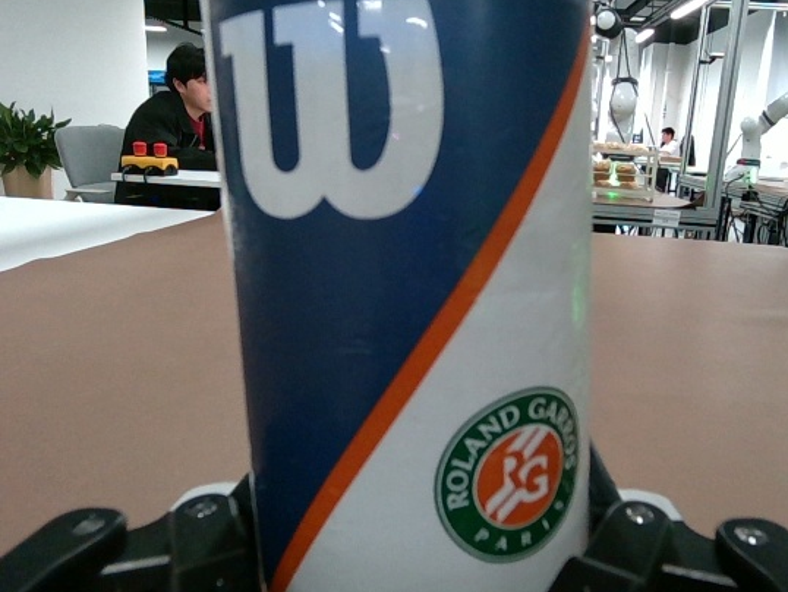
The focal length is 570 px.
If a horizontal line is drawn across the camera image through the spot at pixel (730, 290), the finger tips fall below it.
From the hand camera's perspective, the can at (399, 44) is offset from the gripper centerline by 9.9 cm up.
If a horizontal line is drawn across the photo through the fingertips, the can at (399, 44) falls above it.
